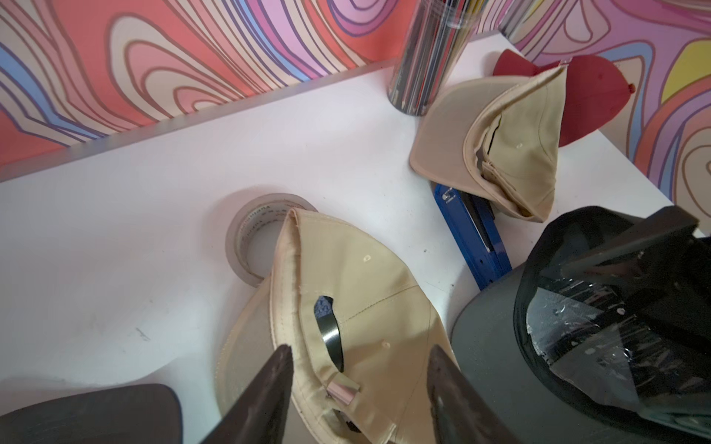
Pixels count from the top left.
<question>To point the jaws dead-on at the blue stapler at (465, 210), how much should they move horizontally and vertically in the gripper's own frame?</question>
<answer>Right: 145 millimetres, down: 54 millimetres.</answer>
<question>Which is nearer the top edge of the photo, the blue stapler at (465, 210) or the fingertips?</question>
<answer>The blue stapler at (465, 210).</answer>
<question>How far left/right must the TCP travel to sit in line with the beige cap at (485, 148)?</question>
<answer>Right: 177 millimetres.</answer>
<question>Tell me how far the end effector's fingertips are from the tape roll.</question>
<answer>Around 210 millimetres.</answer>
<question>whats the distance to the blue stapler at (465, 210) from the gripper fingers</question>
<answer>Around 285 millimetres.</answer>
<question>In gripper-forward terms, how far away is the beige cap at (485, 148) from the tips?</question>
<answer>Around 284 millimetres.</answer>
